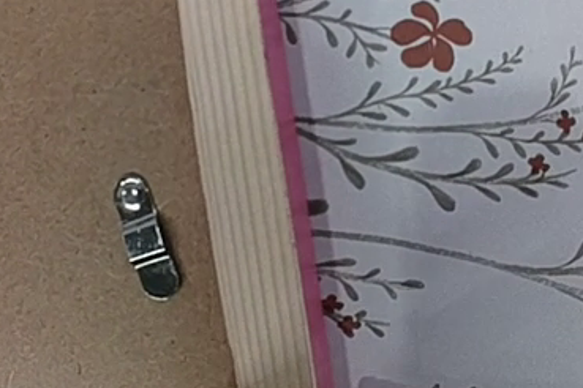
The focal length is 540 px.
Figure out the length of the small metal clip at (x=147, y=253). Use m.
0.024 meters
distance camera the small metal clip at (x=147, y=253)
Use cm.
10.0 centimeters
